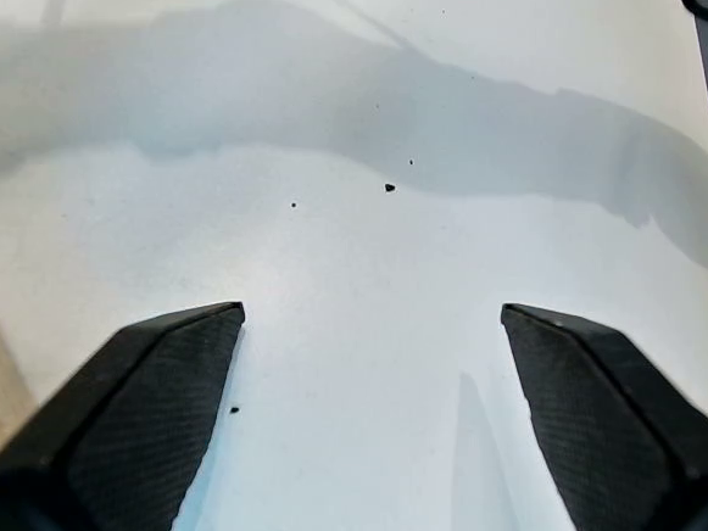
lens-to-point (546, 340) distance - 7.5cm.
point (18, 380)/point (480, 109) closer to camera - Point (18, 380).
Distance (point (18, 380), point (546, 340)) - 12.7cm.
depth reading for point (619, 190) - 19.2cm.
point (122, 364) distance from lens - 6.2cm.
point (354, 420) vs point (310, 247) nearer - Point (354, 420).
